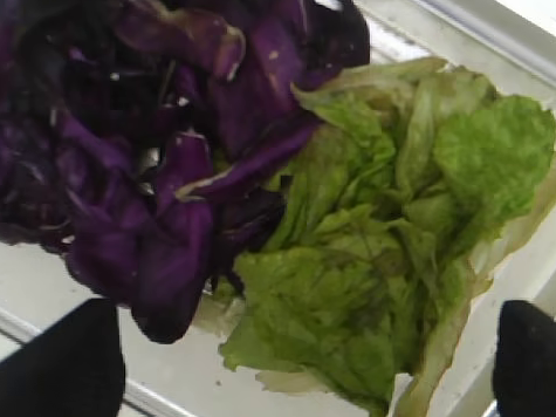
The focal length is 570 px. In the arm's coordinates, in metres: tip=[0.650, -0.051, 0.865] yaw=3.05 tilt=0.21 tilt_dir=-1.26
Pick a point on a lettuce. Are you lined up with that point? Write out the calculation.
Lettuce: pixel (389, 239)
Going straight down, the gripper lands at: (320, 274)
Offset right in the image ≈ 0.019 m
Offset up in the image ≈ 0.010 m
Image right, in the arm's axes = (cos(yaw), sin(yaw)) = (cos(3.05), sin(3.05)) = (-0.996, 0.091)
Image up, in the arm's axes = (-sin(yaw), cos(yaw)) = (-0.091, -0.996)
Move = offset right × image right + offset up × image up = 0.019 × (-0.996, 0.091) + 0.010 × (-0.091, -0.996) = (-0.020, -0.008) m
New position = tip + move = (0.650, -0.051) + (-0.020, -0.008) = (0.630, -0.059) m
Length of the move = √((-0.020)² + (-0.008)²) = 0.022 m
Lined up (within 0.02 m)? 0.022 ≥ 0.02, so no
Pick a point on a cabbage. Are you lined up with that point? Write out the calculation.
Cabbage: pixel (132, 122)
Going straight down, the gripper lands at: (320, 274)
Offset right in the image ≈ -0.056 m
Offset up in the image ≈ 0.041 m
Image right, in the arm's axes = (cos(yaw), sin(yaw)) = (cos(3.05), sin(3.05)) = (-0.996, 0.091)
Image up, in the arm's axes = (-sin(yaw), cos(yaw)) = (-0.091, -0.996)
Move = offset right × image right + offset up × image up = -0.056 × (-0.996, 0.091) + 0.041 × (-0.091, -0.996) = (0.052, -0.046) m
New position = tip + move = (0.650, -0.051) + (0.052, -0.046) = (0.702, -0.097) m
Length of the move = √(0.052² + (-0.046)²) = 0.069 m
Lined up (within 0.02 m)? 0.069 ≥ 0.02, so no
